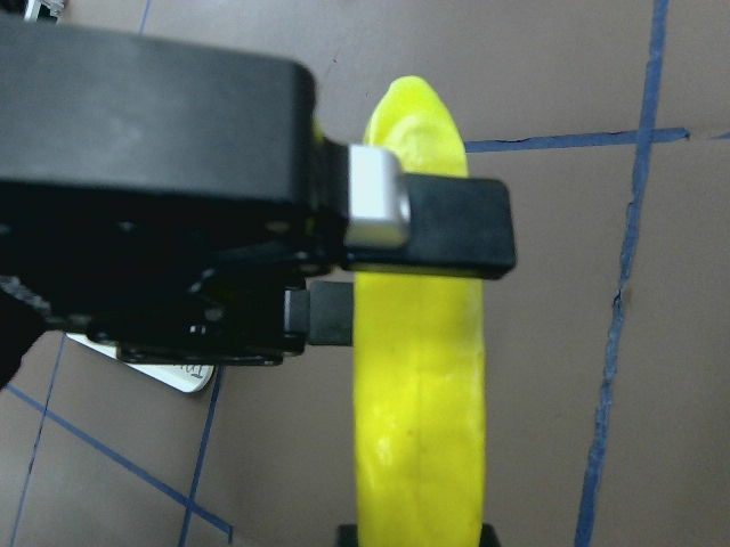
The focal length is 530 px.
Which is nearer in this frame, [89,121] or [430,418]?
[89,121]

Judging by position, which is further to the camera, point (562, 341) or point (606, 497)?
point (562, 341)

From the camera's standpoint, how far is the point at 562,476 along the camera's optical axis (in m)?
0.356

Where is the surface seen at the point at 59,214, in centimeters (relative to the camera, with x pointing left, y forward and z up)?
(4.3, 7.4, 0.8)

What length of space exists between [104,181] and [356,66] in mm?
532

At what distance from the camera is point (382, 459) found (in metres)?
0.120

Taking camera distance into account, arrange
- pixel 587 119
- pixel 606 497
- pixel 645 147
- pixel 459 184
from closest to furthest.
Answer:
pixel 459 184 → pixel 606 497 → pixel 645 147 → pixel 587 119

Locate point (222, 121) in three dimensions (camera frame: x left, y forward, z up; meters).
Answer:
(0.020, 0.073, 0.021)

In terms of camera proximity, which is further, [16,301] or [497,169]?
[497,169]

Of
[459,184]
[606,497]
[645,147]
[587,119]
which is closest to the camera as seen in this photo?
[459,184]

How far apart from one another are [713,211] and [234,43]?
2.000 ft

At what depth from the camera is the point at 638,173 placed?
0.366 m

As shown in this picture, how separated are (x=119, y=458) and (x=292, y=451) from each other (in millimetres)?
308

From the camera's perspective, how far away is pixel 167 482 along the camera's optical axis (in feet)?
1.995

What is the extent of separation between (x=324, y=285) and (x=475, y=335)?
88 millimetres

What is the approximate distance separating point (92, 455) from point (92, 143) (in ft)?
2.542

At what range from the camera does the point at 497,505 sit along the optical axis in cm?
37.8

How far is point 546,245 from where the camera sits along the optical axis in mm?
395

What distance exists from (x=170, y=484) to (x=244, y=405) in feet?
0.489

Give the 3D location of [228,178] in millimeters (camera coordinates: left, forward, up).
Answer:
(19, 71, 13)

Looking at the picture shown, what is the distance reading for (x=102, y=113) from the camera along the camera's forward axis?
2.69 inches

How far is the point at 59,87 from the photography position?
0.221 feet

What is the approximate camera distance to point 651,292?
34.6 cm
